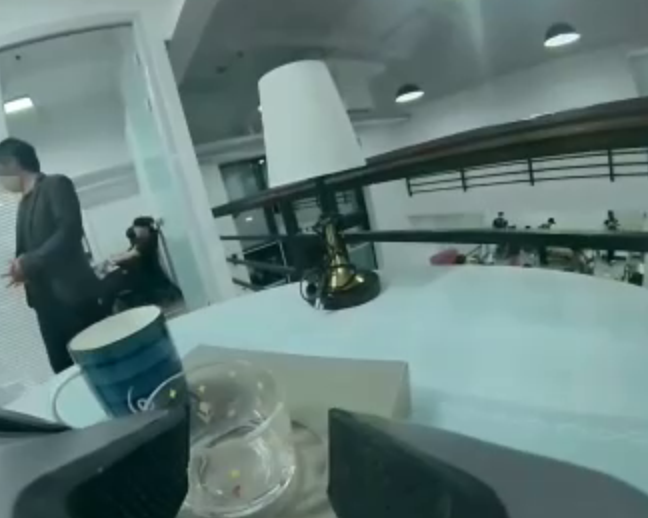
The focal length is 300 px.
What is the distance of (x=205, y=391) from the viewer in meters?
0.233

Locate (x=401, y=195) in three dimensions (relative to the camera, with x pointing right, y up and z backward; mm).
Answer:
(1506, 1231, -5903)

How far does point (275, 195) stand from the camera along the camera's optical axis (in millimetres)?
1300

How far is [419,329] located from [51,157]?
13.530 feet

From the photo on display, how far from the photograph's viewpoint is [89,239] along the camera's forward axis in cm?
323.4

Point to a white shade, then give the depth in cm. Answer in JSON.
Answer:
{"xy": [307, 123], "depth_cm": 40.7}

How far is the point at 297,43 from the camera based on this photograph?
3.670 metres

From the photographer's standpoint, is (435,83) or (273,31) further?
(435,83)

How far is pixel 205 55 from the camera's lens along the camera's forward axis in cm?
329.2

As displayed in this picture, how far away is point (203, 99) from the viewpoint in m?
3.989

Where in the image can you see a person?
(45,255)

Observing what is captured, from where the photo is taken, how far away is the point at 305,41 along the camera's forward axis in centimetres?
367.7

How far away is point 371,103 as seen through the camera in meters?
4.325

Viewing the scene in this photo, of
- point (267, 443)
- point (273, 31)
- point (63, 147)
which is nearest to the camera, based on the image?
point (267, 443)

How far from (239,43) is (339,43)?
4.884 ft

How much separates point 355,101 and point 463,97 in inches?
75.48

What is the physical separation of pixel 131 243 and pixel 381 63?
464.6 centimetres

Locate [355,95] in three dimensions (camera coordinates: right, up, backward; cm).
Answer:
(51.0, 234.1, -413.5)

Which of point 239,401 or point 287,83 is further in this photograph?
point 287,83

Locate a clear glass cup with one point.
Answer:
(233, 443)
